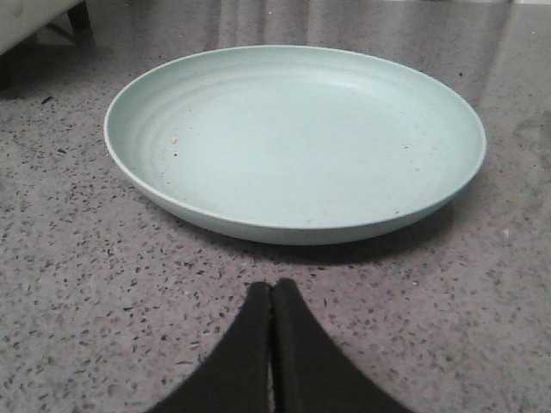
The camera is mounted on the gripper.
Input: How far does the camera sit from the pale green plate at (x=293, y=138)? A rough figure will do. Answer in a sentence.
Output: The pale green plate at (x=293, y=138) sits about 10in away.
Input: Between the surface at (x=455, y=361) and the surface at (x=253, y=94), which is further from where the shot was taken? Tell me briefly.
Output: The surface at (x=253, y=94), I'd say.
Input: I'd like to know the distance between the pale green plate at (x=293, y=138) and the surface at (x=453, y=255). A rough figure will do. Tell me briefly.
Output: roughly 4in
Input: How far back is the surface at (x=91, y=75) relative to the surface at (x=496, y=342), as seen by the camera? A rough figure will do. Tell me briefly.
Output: Estimated 7in.
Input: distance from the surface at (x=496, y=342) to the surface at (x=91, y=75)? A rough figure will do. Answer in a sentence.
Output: My estimate is 13in.
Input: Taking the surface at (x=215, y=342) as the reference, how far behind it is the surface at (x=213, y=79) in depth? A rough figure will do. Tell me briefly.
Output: Something like 6in.
